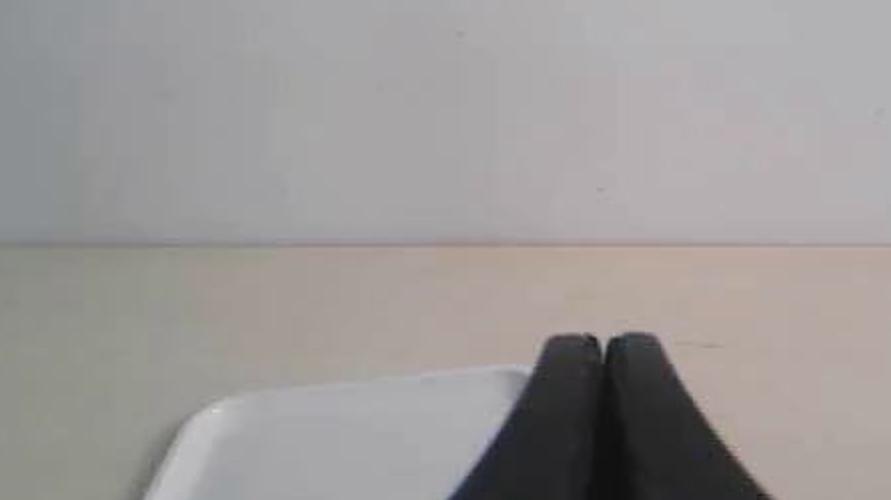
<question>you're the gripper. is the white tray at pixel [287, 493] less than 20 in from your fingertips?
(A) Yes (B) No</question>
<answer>(A) Yes</answer>
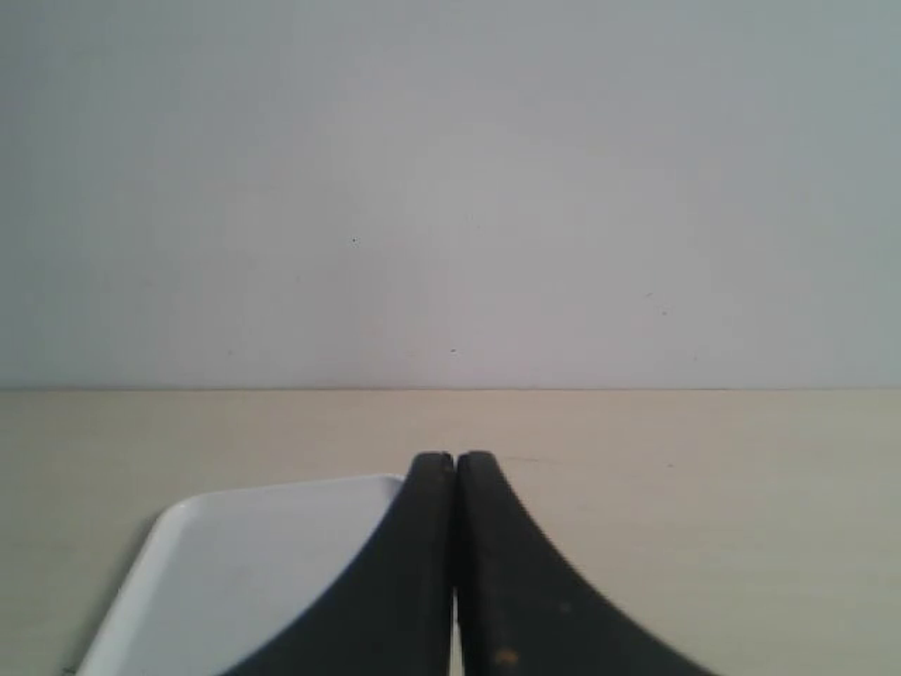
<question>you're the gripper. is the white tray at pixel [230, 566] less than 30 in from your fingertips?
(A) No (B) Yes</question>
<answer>(B) Yes</answer>
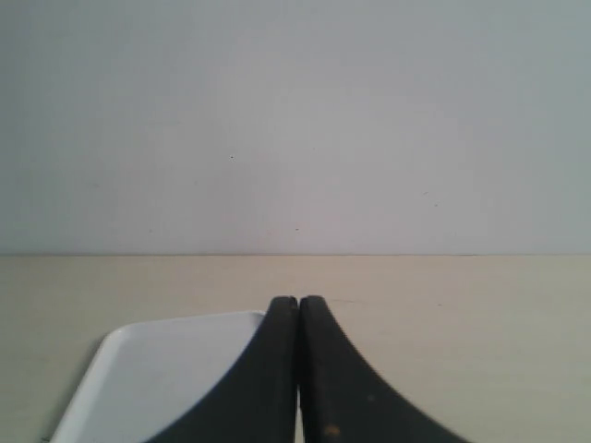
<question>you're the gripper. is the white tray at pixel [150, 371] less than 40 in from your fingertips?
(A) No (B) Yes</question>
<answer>(B) Yes</answer>
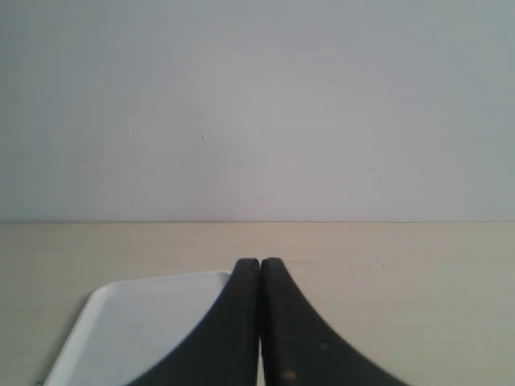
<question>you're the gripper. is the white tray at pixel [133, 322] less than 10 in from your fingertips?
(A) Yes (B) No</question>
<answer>(B) No</answer>
